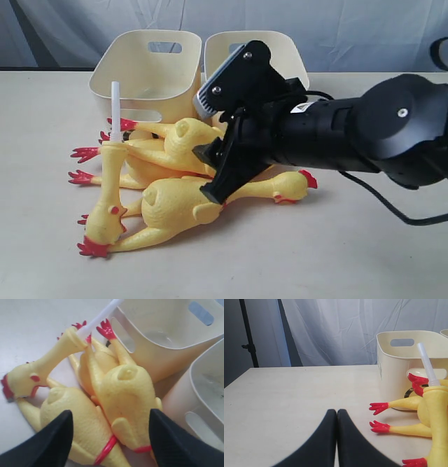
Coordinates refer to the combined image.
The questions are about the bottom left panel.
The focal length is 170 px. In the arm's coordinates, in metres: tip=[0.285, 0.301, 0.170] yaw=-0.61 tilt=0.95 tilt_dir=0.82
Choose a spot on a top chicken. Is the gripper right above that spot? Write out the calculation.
Top chicken: pixel (127, 389)
Going straight down, the gripper lands at: (88, 455)
Offset right in the picture ≈ 0.039 m
Offset up in the picture ≈ 0.069 m
Picture right, in the arm's axes = (cos(yaw), sin(yaw)) = (cos(-0.61), sin(-0.61)) = (0.820, -0.573)
Picture up, in the arm's axes = (-sin(yaw), cos(yaw)) = (0.573, 0.820)
Move = offset right × picture right + offset up × picture up = 0.039 × (0.820, -0.573) + 0.069 × (0.573, 0.820) = (0.072, 0.034) m
Goal = tip + move = (0.285, 0.301) + (0.072, 0.034) = (0.357, 0.335) m
Distance to move = √(0.072² + 0.034²) = 0.080 m
Lined up (within 0.02 m)? 0.080 ≥ 0.02, so no
